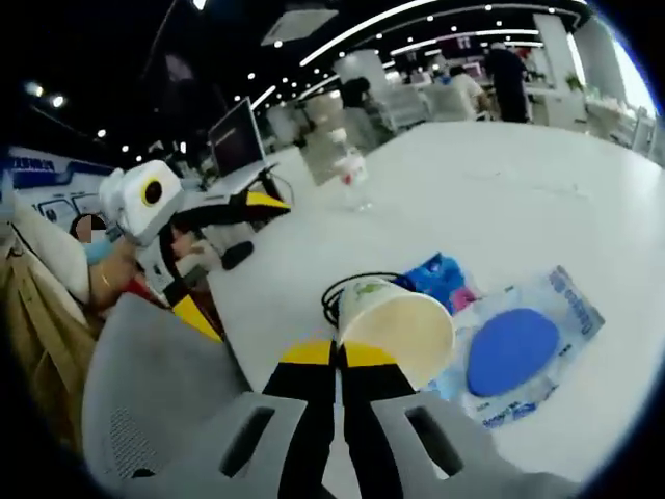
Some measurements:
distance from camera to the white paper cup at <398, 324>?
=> 10.7 cm
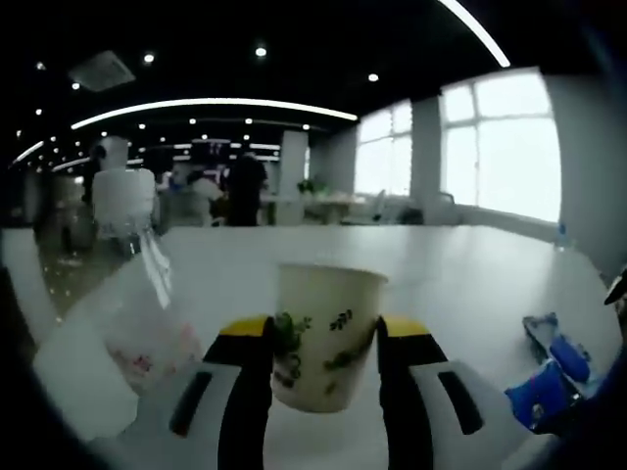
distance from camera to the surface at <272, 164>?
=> 524.8 cm
